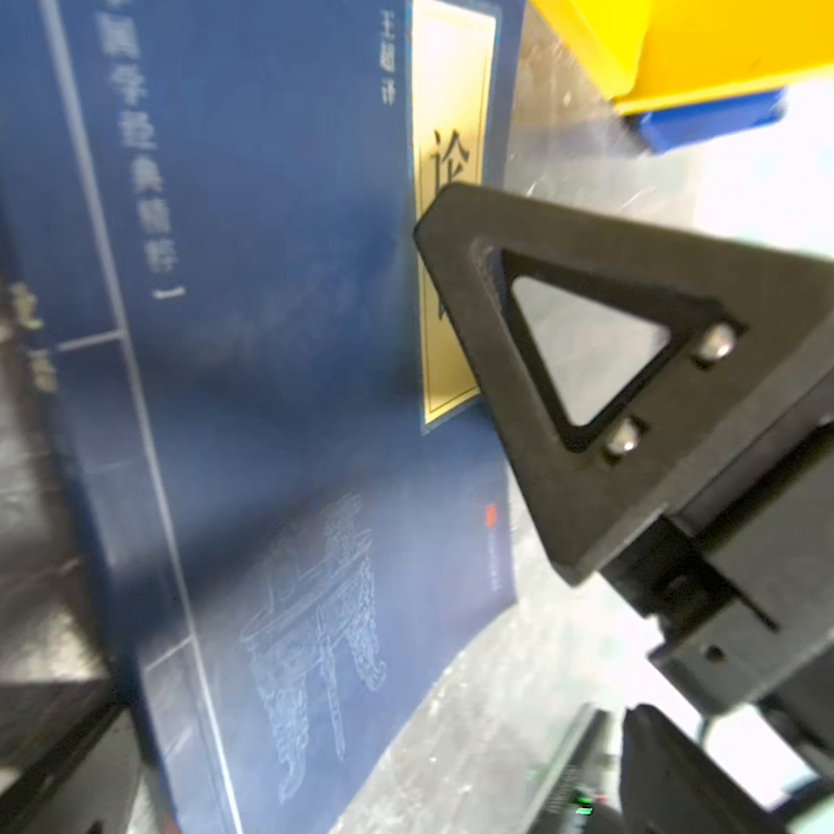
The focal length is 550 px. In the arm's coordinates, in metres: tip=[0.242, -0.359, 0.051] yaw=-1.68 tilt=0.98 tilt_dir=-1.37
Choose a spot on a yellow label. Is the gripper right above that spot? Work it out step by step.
Yellow label: pixel (453, 32)
Going straight down, the gripper lands at: (237, 661)
Error right in the picture ≈ 0.070 m
Error up in the picture ≈ 0.131 m
Picture right, in the arm's axes = (cos(yaw), sin(yaw)) = (cos(-1.68), sin(-1.68)) = (-0.109, -0.994)
Picture up, in the arm's axes = (-sin(yaw), cos(yaw)) = (0.994, -0.109)
Move = error right × picture right + error up × picture up = 0.070 × (-0.109, -0.994) + 0.131 × (0.994, -0.109) = (0.123, -0.084) m
Target = tip + move = (0.242, -0.359) + (0.123, -0.084) = (0.365, -0.443) m
Length of the move = √(0.123² + (-0.084)²) = 0.149 m
Lined up (within 0.02 m)? 0.149 ≥ 0.02, so no
